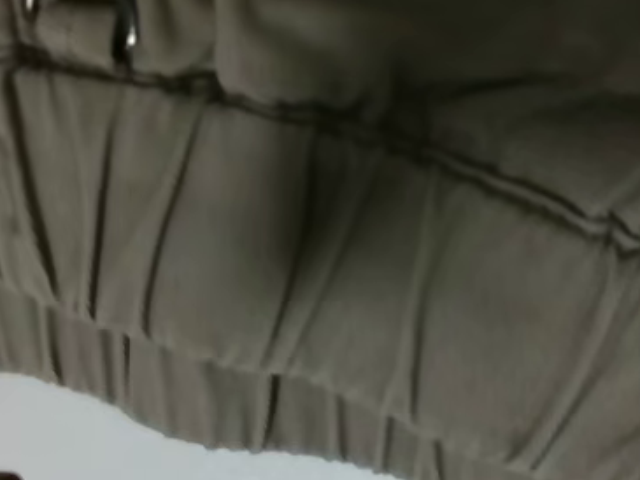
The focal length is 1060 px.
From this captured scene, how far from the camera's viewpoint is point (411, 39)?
148mm

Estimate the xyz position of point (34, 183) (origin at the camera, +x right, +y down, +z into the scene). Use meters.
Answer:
(-0.044, -0.009, 0.173)

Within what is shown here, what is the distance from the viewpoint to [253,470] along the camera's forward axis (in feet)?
0.607

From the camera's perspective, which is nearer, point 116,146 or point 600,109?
point 600,109

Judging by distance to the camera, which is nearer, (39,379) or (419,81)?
(419,81)

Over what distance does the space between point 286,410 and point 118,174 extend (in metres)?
0.047

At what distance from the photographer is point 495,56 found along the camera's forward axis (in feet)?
0.474

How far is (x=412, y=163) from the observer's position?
0.151 metres

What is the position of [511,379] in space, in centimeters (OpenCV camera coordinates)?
(2.8, 2.0, 15.2)

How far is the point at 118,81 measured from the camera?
0.541 feet

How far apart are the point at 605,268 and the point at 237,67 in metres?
0.061

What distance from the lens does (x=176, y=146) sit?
0.535 ft

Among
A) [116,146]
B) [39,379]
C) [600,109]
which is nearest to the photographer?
[600,109]

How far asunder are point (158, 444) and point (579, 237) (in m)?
0.088

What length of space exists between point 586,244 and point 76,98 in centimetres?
8.0

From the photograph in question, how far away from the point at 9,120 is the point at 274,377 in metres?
0.057

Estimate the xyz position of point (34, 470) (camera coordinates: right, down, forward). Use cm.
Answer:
(-5.3, 4.3, 20.4)

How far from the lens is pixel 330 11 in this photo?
152 mm

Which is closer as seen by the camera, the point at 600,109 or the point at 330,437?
the point at 600,109

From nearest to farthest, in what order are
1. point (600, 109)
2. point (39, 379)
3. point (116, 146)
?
point (600, 109)
point (116, 146)
point (39, 379)

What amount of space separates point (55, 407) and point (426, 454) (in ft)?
0.234

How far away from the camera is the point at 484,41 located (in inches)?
5.69

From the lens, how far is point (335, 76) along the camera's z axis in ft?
0.503
